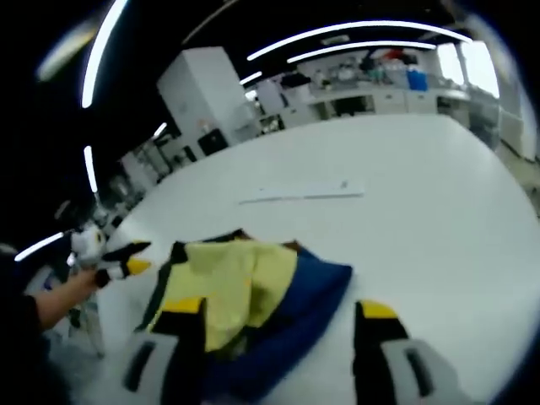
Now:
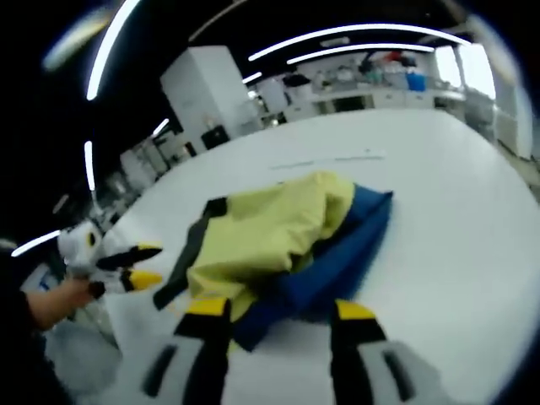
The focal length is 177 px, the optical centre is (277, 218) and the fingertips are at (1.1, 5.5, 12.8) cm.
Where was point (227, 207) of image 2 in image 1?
[187, 255]
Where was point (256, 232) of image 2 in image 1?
[205, 292]
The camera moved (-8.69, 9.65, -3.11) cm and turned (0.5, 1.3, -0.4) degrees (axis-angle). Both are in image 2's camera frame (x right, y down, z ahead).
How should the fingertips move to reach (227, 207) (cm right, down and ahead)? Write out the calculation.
Same point in image 1: (187, 255)
Lens distortion: too large to triangulate
Depth ~ 34.3 cm
Right of the camera ~ -9.9 cm
Down from the camera ~ -2.1 cm
Offset = (right, down, depth) - fingertips = (-9.9, -2.1, 34.3) - (1.1, 5.5, 12.8) = (-11.0, -7.6, 21.5) cm
Between the fingers? no
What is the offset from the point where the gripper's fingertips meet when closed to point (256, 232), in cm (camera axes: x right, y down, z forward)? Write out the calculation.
Same point in image 1: (205, 292)
Lens distortion: too large to triangulate
Depth ~ 27.4 cm
Right of the camera = (x - centre x) * depth / focal length = (256 - 277) * 27.4 / 177 = -3.3 cm
Down from the camera = (y - centre y) * depth / focal length = (232 - 218) * 27.4 / 177 = 2.2 cm
Offset = (right, down, depth) - fingertips = (-3.3, 2.2, 27.4) - (1.1, 5.5, 12.8) = (-4.4, -3.3, 14.6) cm
Between the fingers? no
